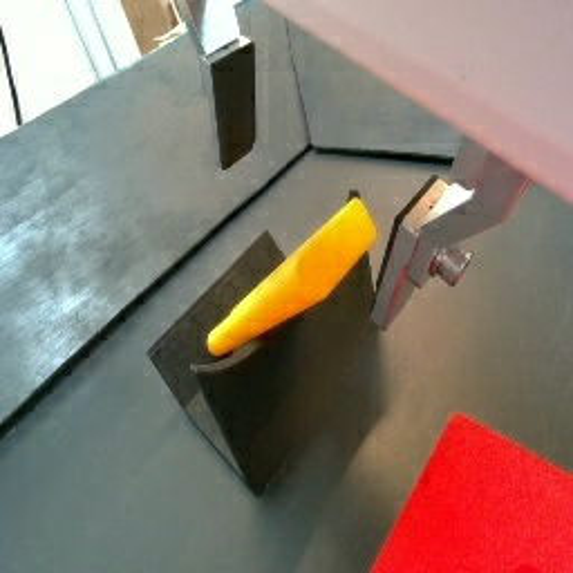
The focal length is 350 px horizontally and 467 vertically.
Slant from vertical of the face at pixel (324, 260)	31°
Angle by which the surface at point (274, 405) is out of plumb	1°
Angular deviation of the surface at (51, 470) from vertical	90°
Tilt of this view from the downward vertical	56°
